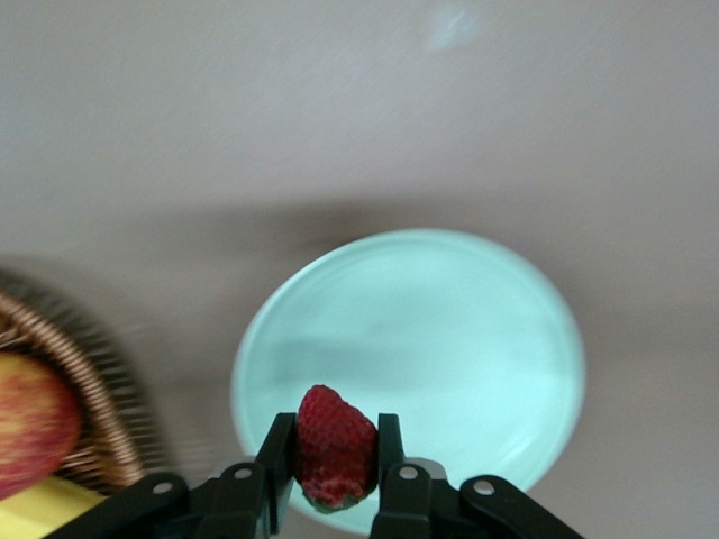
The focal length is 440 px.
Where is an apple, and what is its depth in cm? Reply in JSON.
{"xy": [33, 421], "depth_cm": 21.6}
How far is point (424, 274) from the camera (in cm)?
25.1
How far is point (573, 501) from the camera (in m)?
0.303
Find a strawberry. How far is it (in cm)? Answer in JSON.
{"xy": [334, 446], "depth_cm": 13.7}
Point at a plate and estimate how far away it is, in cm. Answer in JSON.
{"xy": [449, 338], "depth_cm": 26.3}
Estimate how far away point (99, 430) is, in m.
0.260
